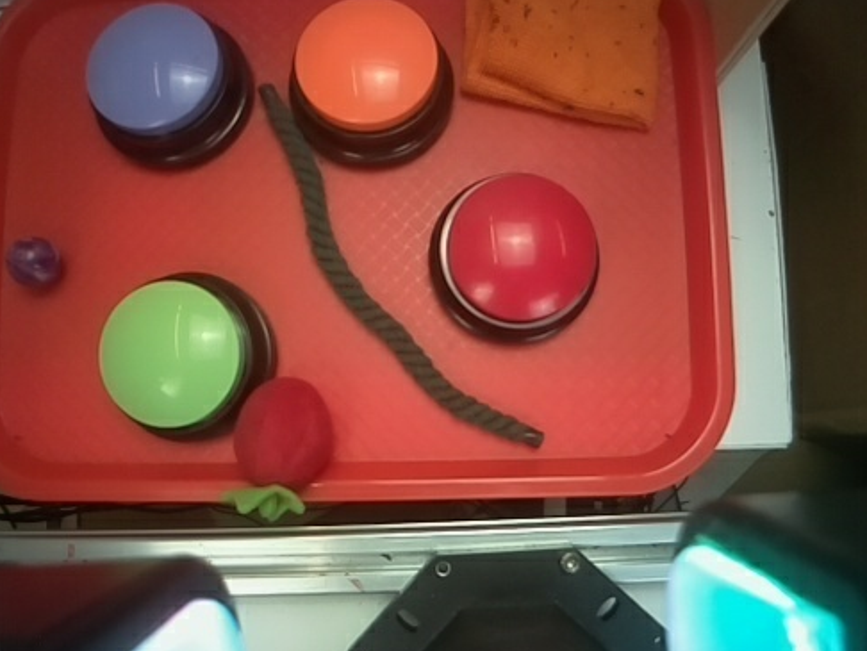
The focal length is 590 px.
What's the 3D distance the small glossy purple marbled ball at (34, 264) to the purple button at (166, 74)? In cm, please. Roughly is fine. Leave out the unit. 12
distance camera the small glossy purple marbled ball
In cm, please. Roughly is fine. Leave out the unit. 28
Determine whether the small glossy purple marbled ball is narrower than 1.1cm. No
